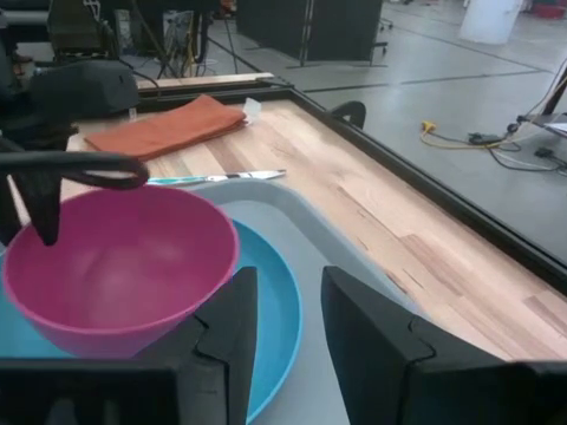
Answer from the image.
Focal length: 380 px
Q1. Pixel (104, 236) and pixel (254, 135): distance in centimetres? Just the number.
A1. 35.4

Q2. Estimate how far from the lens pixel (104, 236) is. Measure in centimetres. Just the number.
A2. 31.4

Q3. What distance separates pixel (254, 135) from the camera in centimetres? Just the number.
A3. 62.0

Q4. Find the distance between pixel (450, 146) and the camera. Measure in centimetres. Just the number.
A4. 287.1

